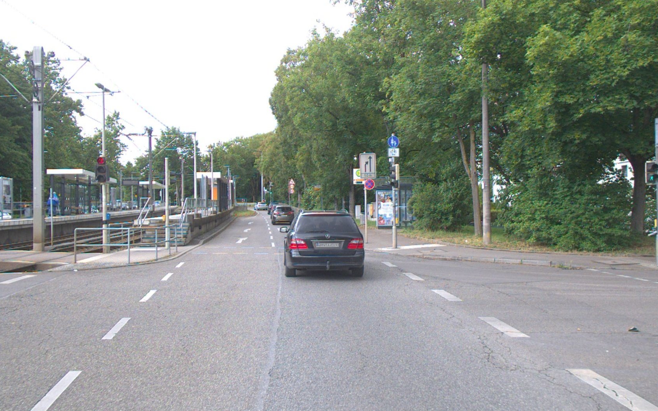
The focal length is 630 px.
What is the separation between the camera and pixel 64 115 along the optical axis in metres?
71.1

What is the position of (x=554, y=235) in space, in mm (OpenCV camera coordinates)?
(7508, 953, 21056)

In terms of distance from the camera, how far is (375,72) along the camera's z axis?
42474mm

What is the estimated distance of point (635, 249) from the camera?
20640 millimetres

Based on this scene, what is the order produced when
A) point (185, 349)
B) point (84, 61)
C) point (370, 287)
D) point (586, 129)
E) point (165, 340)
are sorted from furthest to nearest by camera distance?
1. point (84, 61)
2. point (586, 129)
3. point (370, 287)
4. point (165, 340)
5. point (185, 349)

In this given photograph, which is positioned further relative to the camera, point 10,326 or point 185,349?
point 10,326

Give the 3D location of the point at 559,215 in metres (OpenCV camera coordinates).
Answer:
(7.69, 0.31, 21.12)

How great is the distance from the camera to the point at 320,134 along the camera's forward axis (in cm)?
4145

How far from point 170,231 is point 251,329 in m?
15.9

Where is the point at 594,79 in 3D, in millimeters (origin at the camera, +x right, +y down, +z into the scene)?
(7253, -3294, 17304)

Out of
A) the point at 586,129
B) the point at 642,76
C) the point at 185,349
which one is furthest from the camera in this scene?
the point at 586,129

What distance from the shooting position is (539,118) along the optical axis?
1914cm

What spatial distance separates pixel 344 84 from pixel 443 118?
19.5 metres

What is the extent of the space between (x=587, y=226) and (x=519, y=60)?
18.6 ft

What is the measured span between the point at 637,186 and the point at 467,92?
6.79 meters

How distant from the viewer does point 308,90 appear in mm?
40454

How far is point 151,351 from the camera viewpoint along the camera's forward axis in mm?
6652

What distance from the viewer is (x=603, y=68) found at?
17.3 meters

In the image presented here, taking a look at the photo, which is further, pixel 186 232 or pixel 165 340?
pixel 186 232

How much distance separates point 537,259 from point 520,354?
1163 cm

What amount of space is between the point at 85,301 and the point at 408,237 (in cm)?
2008

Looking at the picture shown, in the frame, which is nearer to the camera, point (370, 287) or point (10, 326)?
point (10, 326)

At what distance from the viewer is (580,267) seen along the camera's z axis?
56.1ft
